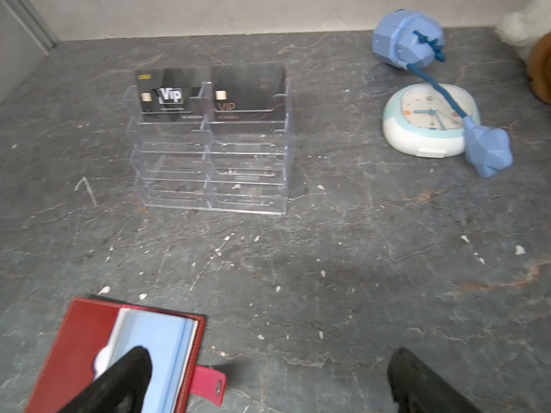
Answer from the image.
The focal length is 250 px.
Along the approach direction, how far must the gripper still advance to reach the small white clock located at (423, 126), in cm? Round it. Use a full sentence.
The along-axis distance from the fingertips to the small white clock located at (423, 126) works out to 24 centimeters.
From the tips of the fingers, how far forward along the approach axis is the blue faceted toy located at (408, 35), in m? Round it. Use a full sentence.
The axial distance from the jaws to the blue faceted toy located at (408, 35) is 0.32 meters.
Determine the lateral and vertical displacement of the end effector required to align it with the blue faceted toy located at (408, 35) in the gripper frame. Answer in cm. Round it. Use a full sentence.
In the gripper frame, pointing the fingers straight at the blue faceted toy located at (408, 35) calls for a shift of 18 centimeters to the right and 14 centimeters up.
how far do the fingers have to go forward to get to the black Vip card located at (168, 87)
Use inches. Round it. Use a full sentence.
For the fingertips to be even with the black Vip card located at (168, 87), the arm must advance 10 inches.
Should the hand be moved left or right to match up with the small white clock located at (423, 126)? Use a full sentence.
To reach the small white clock located at (423, 126), the hand has to go right.
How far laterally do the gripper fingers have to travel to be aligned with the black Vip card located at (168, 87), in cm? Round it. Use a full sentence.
For the fingers to line up with the black Vip card located at (168, 87), the hand should shift 12 centimeters to the left.
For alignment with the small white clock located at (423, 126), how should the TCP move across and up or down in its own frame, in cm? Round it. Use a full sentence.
In the gripper's own frame, pointing the fingers straight at the small white clock located at (423, 126) calls for a shift of 18 centimeters to the right and 5 centimeters up.
